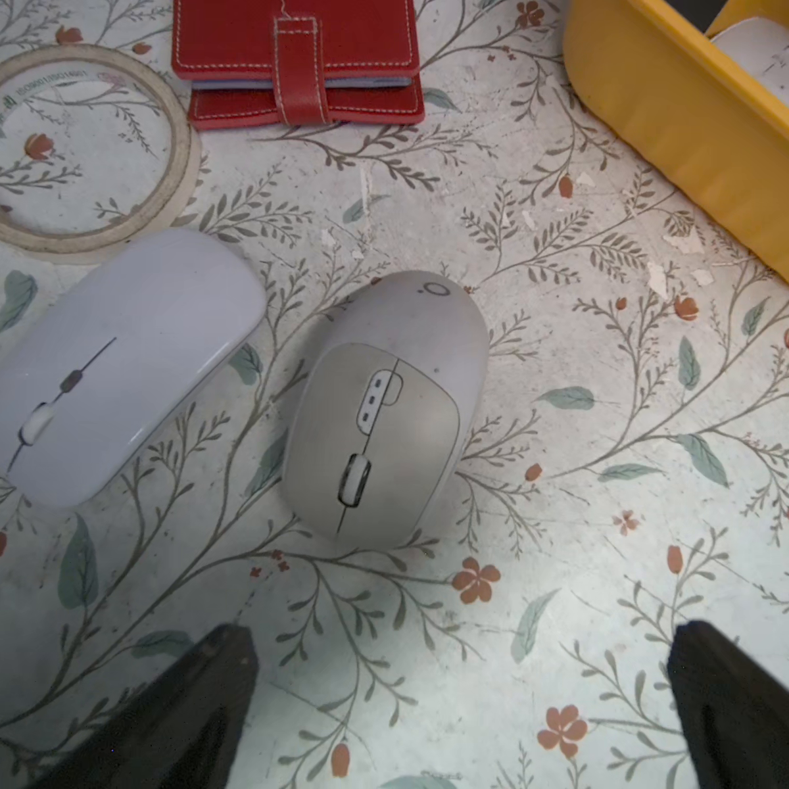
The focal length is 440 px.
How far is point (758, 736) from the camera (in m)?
0.068
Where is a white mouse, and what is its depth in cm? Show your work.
Position in the image: (388, 404)
Edges: (342, 542), (433, 274)
Size in pixels = √((433 - 342)² + (542 - 274)²) = 283 px
Physical size ≈ 10.3 cm
Distance = focal length · physical size / size in pixels = 440 · 10.3 / 283 = 16.0 cm
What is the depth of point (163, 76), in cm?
20.3
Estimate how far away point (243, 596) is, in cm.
17.0
